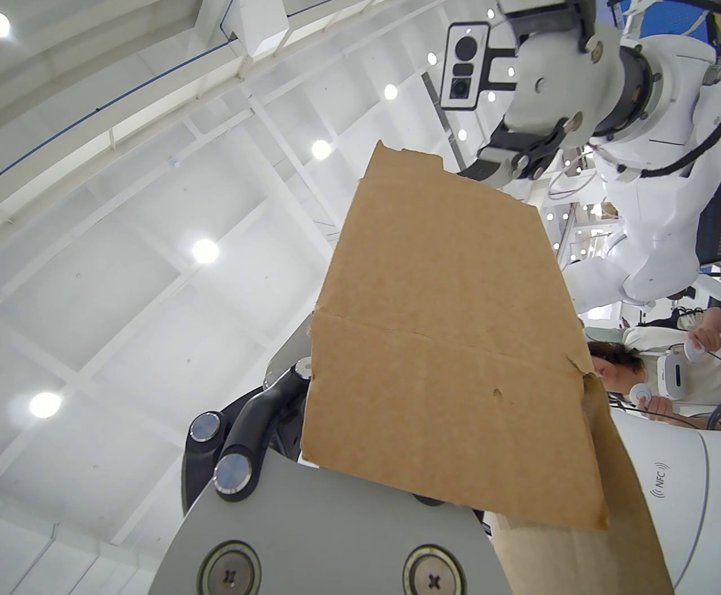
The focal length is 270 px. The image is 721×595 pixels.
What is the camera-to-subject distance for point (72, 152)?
97.48 inches

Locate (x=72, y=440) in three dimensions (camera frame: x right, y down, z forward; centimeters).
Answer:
(-312.4, 177.5, 302.7)

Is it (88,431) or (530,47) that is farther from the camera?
(88,431)

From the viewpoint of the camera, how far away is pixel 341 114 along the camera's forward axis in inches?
161.32

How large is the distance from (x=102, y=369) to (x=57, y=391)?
1.991 feet

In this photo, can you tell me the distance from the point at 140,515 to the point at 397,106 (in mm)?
7258

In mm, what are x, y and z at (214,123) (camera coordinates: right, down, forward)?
(-1585, -2112, 3372)

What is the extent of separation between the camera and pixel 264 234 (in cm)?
372.8

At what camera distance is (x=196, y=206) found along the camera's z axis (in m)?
3.37

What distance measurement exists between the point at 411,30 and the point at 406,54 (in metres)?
0.46

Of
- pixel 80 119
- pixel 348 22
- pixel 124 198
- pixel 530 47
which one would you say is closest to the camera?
pixel 530 47

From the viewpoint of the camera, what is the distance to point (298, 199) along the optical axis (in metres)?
3.92

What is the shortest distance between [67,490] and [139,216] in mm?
3437

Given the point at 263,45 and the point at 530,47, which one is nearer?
the point at 530,47

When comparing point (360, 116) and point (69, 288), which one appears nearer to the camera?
point (69, 288)

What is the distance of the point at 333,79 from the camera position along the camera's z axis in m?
3.97

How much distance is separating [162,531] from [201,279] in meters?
3.51

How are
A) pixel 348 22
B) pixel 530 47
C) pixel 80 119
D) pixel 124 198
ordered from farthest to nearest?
pixel 348 22, pixel 124 198, pixel 80 119, pixel 530 47

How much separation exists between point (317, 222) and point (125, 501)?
14.844 ft

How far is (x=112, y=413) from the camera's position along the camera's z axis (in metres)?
3.20

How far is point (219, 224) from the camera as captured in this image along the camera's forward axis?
3.51 metres

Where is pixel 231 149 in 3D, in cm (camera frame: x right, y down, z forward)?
(-140.5, -181.8, 346.9)

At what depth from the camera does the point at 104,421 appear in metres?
3.16
